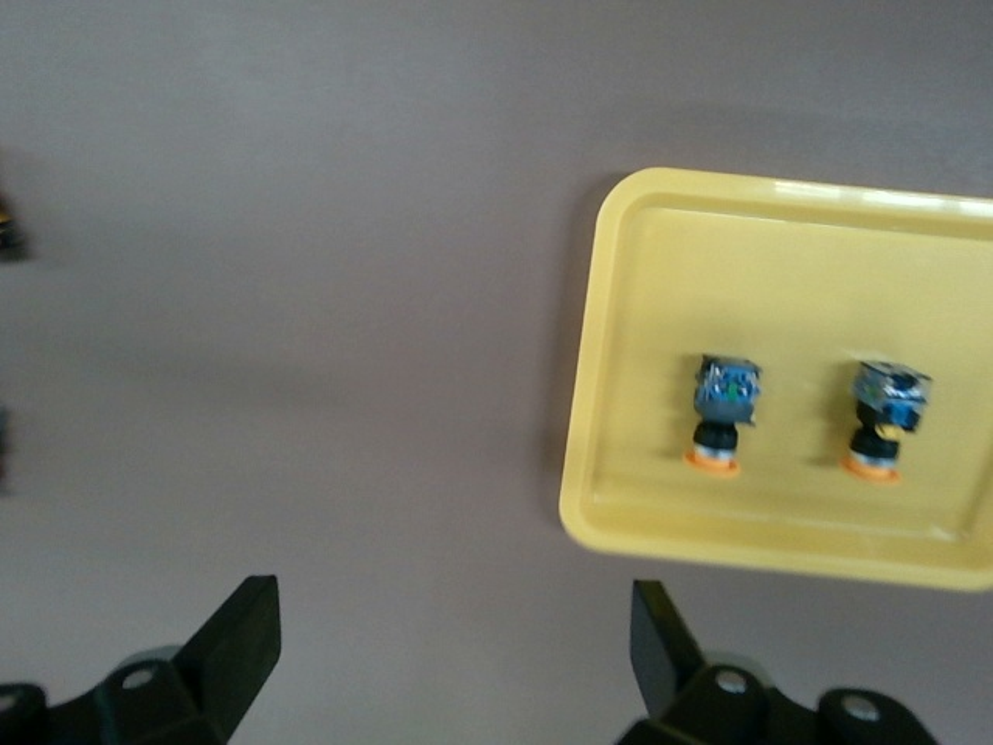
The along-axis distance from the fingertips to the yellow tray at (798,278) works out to 243 mm.
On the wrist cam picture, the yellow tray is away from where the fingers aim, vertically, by 96 mm up.
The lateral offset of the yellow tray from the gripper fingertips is 211 mm right.
